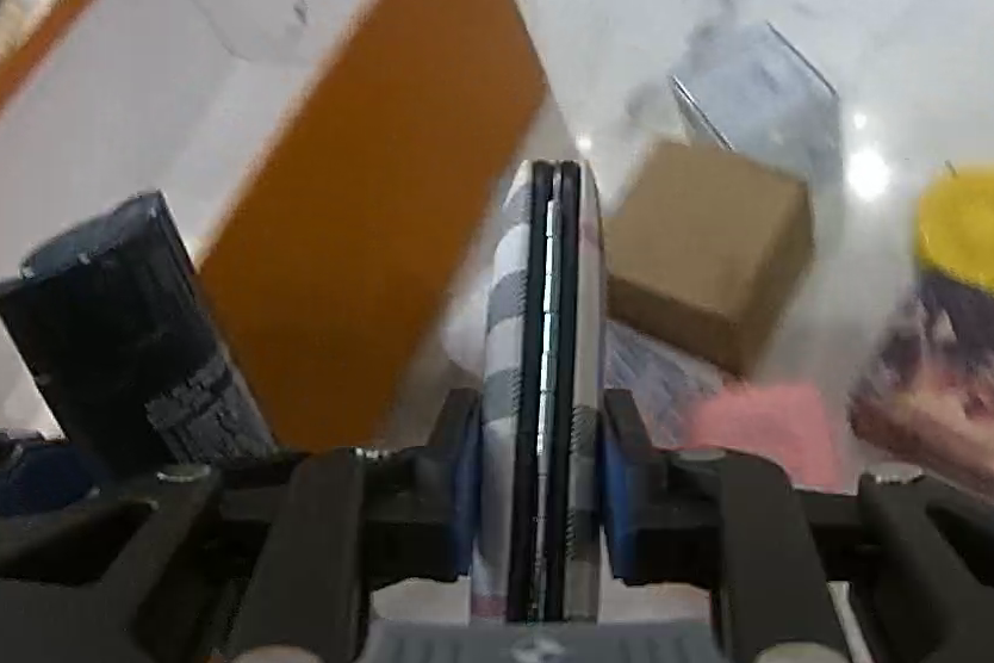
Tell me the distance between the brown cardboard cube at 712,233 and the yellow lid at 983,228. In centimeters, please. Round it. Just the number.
9

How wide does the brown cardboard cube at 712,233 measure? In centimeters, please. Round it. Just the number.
6

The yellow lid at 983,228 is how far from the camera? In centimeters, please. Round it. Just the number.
27

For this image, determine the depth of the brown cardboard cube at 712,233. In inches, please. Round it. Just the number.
11

